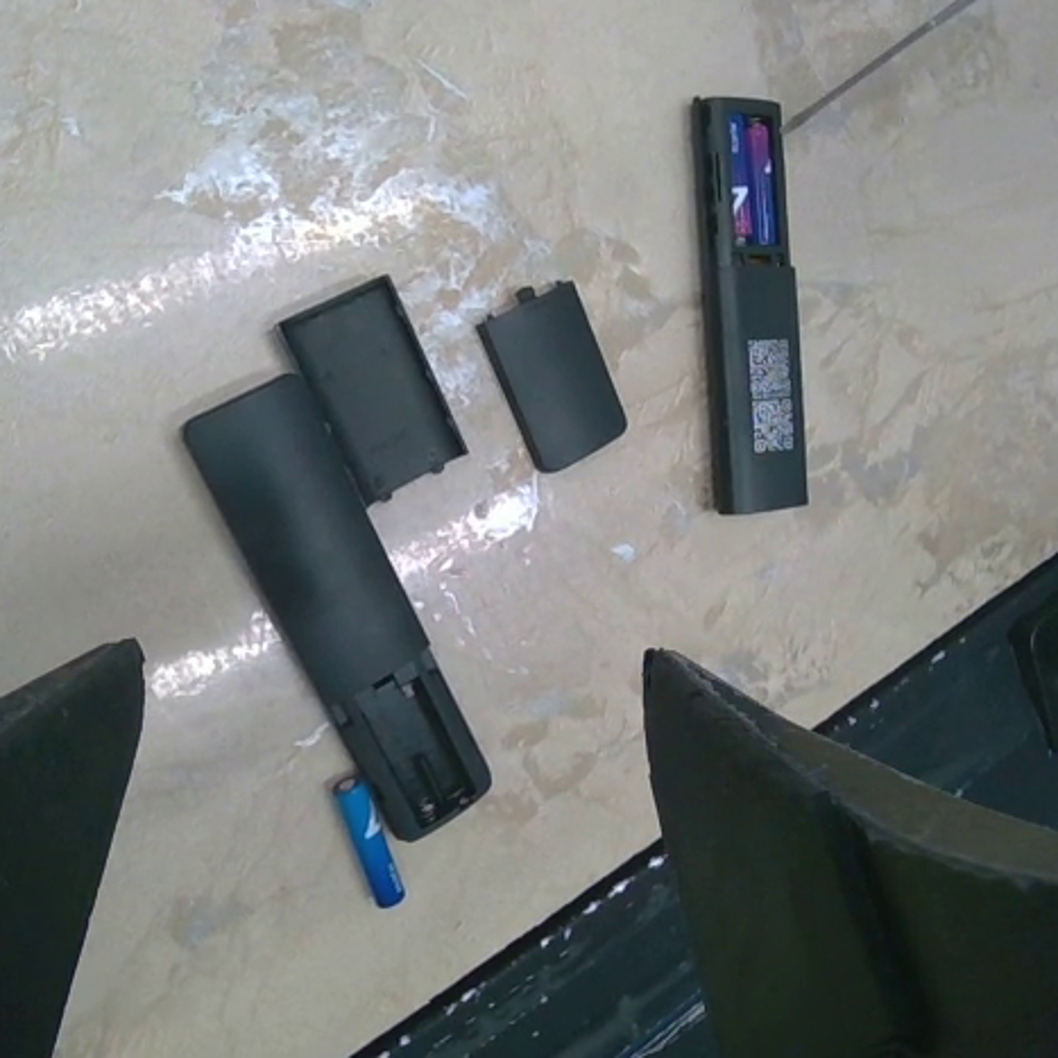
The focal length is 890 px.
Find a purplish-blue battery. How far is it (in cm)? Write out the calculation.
Location: (356, 798)
Edges: (347, 778), (393, 904)
Apparent size = √((393 - 347)² + (904 - 778)²) = 134 px
True size ≈ 4.4 cm
Distance from the camera = focal length × true size / apparent size = 890 × 4.4 / 134 = 29.2 cm
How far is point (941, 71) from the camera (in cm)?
36.8
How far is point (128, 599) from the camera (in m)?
0.250
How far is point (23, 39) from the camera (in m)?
0.230
